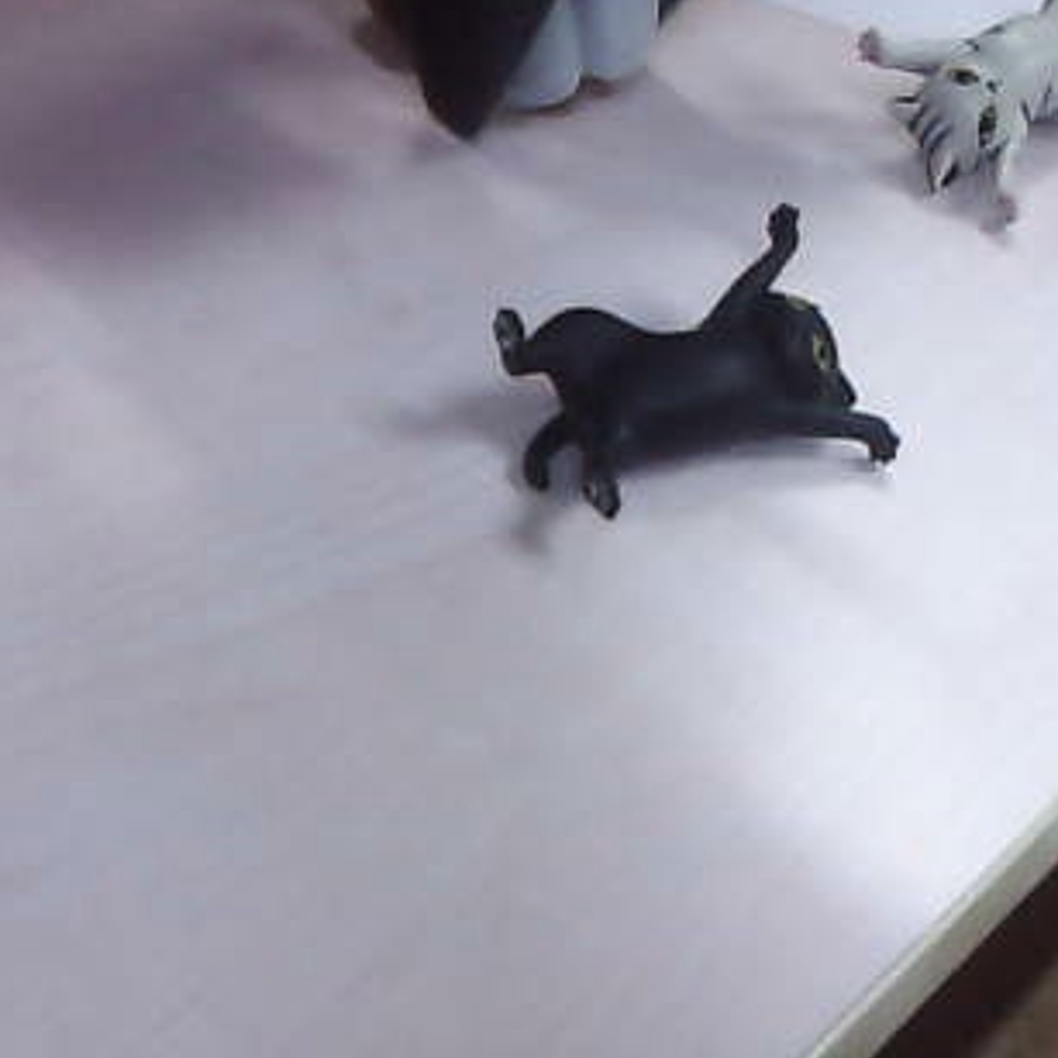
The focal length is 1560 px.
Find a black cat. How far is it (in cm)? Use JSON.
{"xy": [753, 370], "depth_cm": 23.4}
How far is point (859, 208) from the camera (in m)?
0.282
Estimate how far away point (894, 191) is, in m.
0.286
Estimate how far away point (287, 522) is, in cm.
22.4
